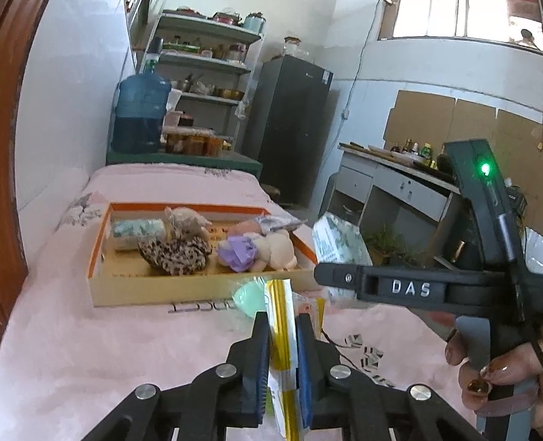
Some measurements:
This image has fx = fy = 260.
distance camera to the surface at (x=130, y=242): 0.31 m.
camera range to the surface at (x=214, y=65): 2.11 m.
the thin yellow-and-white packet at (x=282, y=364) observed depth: 0.09 m.
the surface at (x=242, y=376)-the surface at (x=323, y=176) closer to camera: The surface at (x=242, y=376).
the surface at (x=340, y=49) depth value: 2.38 m.
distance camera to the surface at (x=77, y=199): 0.48 m.
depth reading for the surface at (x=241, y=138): 2.52 m.
